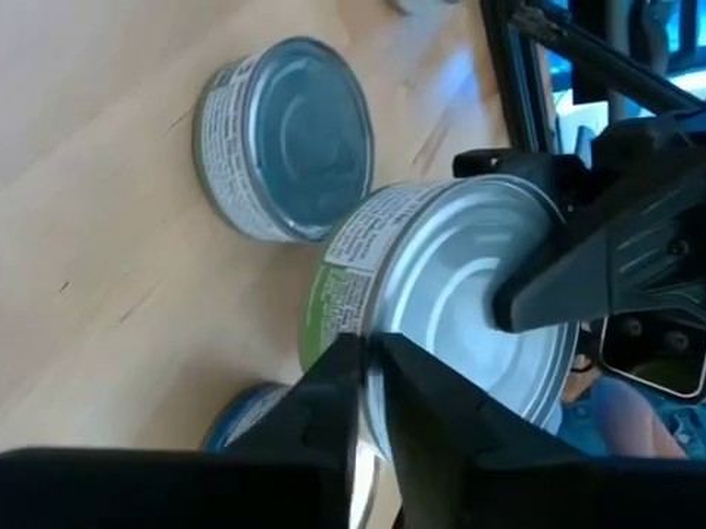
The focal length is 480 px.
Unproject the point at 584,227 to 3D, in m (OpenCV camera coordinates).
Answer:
(0.067, -0.011, 0.144)

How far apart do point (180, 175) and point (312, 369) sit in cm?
12.5

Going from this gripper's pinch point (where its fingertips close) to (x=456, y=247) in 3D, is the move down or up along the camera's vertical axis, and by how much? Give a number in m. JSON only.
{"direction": "up", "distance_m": 0.024}

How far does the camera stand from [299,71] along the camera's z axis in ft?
0.621

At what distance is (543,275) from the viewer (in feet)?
0.445

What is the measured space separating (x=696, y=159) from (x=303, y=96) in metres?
0.135

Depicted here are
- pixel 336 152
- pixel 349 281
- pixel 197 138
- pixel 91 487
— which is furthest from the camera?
pixel 336 152

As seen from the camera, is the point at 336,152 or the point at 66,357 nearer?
the point at 66,357

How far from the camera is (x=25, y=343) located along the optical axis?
0.443 ft

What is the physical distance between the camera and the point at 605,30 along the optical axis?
0.615 meters

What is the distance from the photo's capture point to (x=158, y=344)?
0.174m

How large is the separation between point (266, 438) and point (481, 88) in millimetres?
435

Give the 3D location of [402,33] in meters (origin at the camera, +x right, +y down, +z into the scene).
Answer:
(0.031, -0.151, 0.315)

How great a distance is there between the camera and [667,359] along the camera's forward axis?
20.9 centimetres

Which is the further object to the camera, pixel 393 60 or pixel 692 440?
pixel 692 440

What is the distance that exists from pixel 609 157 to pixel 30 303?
215 millimetres

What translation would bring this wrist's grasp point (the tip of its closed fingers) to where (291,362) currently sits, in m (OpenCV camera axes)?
(-0.032, 0.029, 0.130)

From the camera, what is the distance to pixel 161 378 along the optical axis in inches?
6.92

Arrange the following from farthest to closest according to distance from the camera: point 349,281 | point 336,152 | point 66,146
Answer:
1. point 336,152
2. point 66,146
3. point 349,281

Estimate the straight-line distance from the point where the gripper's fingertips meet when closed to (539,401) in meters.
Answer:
0.071

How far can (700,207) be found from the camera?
15.0 centimetres

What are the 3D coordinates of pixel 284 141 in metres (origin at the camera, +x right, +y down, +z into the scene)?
(-0.027, -0.048, 0.185)

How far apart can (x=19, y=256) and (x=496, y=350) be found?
0.465 feet

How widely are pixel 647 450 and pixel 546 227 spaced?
2.606 feet

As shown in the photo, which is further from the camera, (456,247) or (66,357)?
(66,357)

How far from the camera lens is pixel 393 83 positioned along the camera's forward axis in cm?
30.9

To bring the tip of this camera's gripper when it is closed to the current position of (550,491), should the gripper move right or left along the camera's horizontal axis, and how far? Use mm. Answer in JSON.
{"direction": "right", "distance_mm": 17}
